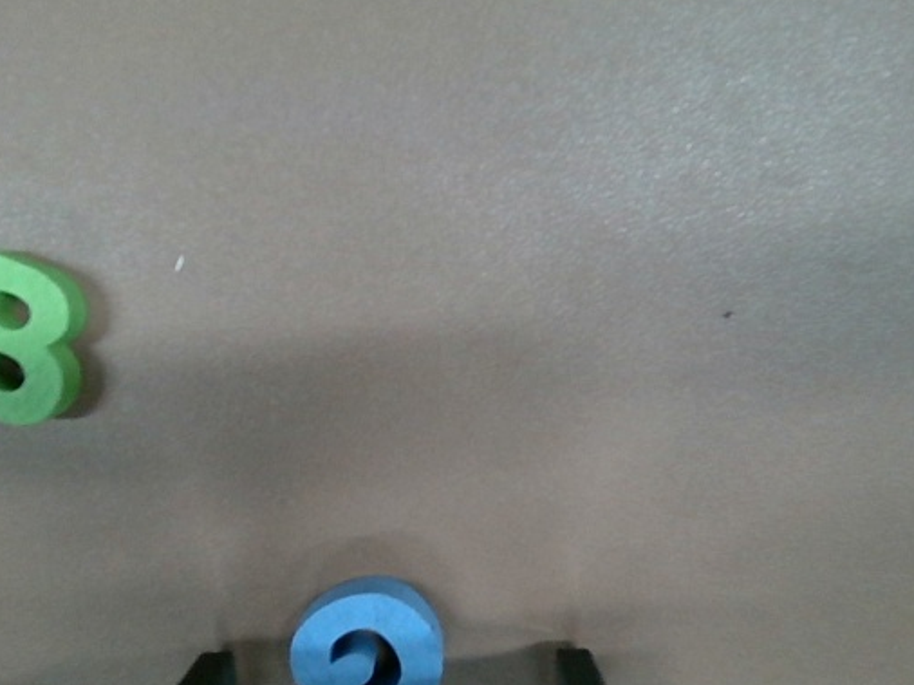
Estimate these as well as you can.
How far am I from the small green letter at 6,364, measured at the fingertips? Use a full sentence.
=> The gap between the jaw tips and the small green letter at 6,364 is about 4.2 inches.
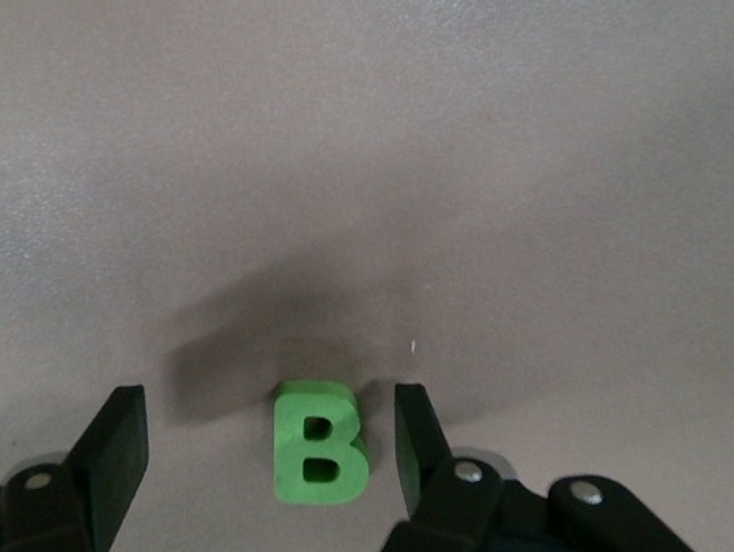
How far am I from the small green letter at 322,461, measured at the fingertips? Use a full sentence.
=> The gap between the jaw tips and the small green letter at 322,461 is about 0.8 inches.
